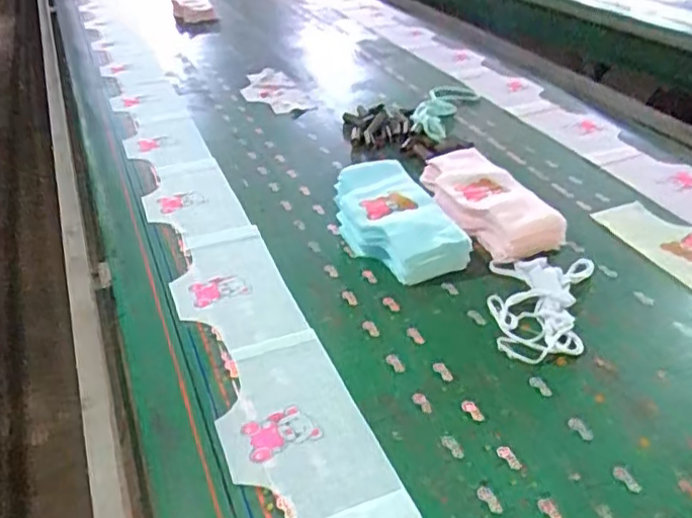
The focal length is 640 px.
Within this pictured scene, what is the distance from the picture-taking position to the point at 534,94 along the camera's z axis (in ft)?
5.326

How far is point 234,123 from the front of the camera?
1.536 metres

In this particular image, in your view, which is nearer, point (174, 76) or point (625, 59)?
point (174, 76)

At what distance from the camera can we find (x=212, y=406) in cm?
78.6

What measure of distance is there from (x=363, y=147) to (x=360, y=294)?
50.4 cm

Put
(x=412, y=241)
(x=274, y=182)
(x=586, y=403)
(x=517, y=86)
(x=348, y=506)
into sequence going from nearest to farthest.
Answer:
(x=348, y=506)
(x=586, y=403)
(x=412, y=241)
(x=274, y=182)
(x=517, y=86)

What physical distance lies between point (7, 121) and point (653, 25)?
2.331 meters

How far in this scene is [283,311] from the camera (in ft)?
3.157

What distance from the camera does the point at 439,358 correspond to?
0.866 m

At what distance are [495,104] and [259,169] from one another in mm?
638

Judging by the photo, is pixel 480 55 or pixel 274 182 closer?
pixel 274 182

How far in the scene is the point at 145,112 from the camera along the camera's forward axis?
5.374ft

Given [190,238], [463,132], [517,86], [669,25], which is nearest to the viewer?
[190,238]

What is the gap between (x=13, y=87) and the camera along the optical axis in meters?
2.464

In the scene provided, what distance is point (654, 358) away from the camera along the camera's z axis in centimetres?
85.1

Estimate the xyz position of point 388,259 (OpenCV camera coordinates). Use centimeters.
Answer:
(6.9, 0.1, 103.6)

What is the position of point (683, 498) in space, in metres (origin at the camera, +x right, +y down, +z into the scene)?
(0.360, 0.255, 0.686)

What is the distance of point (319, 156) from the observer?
132.2 centimetres

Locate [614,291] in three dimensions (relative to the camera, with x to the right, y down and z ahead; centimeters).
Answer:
(40.5, 5.0, 96.9)

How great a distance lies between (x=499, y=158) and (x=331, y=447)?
81.1 cm

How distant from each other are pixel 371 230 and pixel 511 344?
28.5 cm

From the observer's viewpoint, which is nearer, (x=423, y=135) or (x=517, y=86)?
(x=423, y=135)

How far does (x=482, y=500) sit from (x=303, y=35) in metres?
1.693
